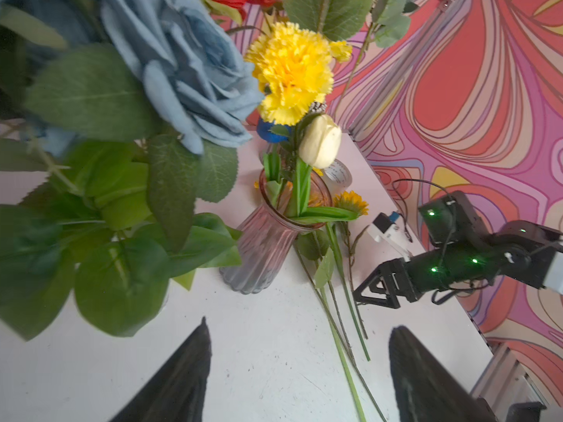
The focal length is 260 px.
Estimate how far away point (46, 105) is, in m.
0.082
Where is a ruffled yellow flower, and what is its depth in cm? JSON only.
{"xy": [290, 55], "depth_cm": 17.7}
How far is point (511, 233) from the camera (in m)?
0.353
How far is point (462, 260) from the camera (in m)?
0.390
